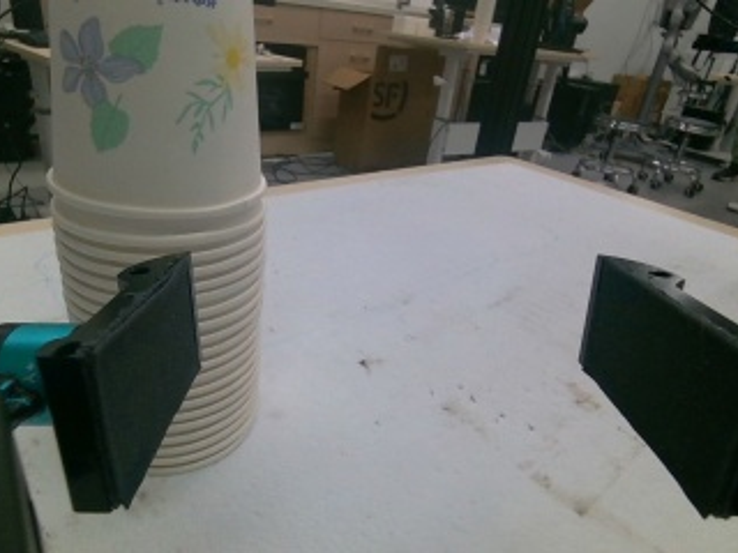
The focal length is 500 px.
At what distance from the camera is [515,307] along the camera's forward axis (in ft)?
1.131

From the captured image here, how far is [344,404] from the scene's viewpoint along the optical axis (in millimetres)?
239

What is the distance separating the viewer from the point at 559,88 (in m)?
3.853

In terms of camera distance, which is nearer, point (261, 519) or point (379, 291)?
point (261, 519)

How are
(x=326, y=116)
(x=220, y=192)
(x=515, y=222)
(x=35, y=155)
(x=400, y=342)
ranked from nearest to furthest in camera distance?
(x=220, y=192) → (x=400, y=342) → (x=515, y=222) → (x=35, y=155) → (x=326, y=116)

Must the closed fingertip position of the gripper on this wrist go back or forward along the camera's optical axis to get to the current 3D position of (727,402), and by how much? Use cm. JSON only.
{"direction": "back", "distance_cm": 4.6}

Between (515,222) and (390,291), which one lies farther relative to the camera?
(515,222)

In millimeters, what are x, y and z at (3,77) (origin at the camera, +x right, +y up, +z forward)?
(-1619, 884, 2126)

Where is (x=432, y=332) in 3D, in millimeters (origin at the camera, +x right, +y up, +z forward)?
(38, -34, 304)

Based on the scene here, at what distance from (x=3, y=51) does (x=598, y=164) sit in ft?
11.605

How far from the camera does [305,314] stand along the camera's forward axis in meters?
0.305

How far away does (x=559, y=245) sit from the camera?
45.9 centimetres

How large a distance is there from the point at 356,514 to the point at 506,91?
1.417m

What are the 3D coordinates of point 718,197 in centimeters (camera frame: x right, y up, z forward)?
(212.5, 48.5, 312.5)

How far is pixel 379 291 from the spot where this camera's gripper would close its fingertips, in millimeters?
228

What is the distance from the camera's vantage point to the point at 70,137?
13.9cm

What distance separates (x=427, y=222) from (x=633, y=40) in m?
5.075

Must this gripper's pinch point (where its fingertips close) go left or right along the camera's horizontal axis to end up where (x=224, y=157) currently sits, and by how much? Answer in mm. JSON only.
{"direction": "left", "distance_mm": 48}

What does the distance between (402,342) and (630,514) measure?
0.444 feet

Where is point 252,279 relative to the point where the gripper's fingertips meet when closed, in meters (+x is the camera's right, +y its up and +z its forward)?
(-0.047, 0.006, 0.066)

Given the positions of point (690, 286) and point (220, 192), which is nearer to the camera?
point (220, 192)

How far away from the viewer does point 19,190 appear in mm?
2012

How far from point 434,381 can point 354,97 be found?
2568mm

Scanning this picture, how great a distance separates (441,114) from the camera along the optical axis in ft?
7.664

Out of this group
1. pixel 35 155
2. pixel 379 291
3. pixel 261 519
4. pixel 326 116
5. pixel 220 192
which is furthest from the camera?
pixel 326 116

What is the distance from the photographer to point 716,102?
3.791 meters

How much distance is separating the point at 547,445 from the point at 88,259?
205mm
